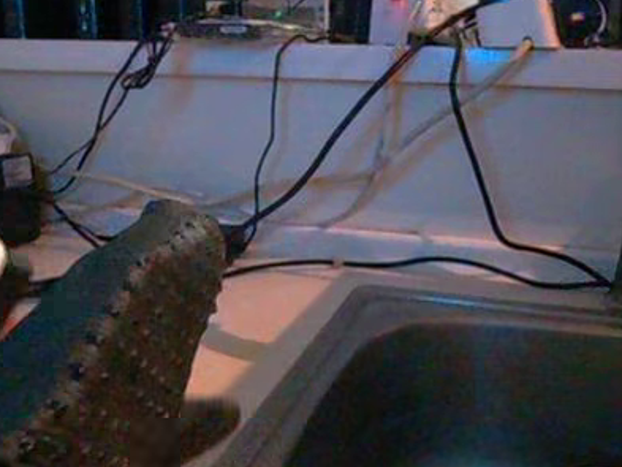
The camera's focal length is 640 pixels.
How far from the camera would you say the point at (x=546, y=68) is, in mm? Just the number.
557

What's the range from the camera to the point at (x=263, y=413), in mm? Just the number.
438

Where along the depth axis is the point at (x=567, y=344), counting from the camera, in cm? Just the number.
54.4

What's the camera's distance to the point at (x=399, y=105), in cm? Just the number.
61.6

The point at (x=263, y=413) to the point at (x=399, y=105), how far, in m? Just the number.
0.326

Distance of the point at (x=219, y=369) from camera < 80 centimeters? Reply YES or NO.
YES

